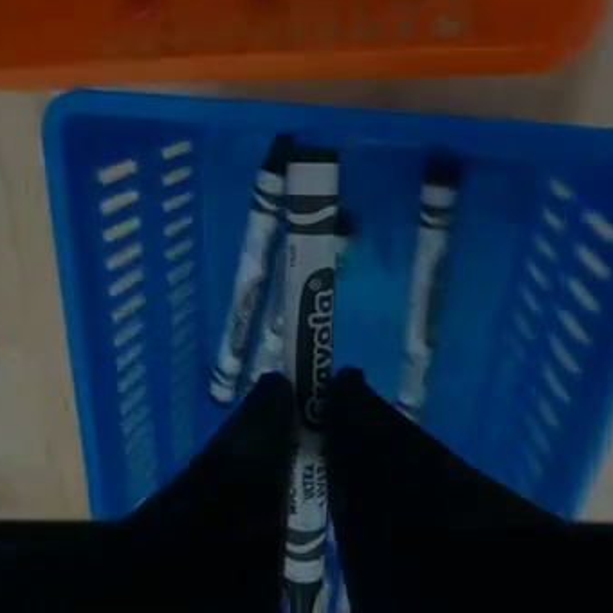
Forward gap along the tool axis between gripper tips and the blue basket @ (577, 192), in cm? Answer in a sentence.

For the fingertips to be even with the blue basket @ (577, 192), the arm must advance 2.5 centimetres.

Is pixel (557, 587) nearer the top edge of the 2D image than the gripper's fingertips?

No.

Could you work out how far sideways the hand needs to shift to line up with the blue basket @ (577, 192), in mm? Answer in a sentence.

In the left-right direction, the blue basket @ (577, 192) is displaced from the claw by 57 millimetres to the right.

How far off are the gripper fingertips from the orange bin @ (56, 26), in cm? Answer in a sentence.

The orange bin @ (56, 26) lies roughly 9.1 centimetres from the fingertips.

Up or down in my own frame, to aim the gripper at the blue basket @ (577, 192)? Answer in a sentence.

For pointing at the blue basket @ (577, 192), the required vertical shift in the tool frame is up.

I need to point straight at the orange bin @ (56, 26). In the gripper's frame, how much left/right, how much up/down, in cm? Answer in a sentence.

The alignment correction needed for the orange bin @ (56, 26) in gripper coordinates is 5.1 centimetres to the left and 6.5 centimetres up.

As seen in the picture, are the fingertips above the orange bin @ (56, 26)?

No.

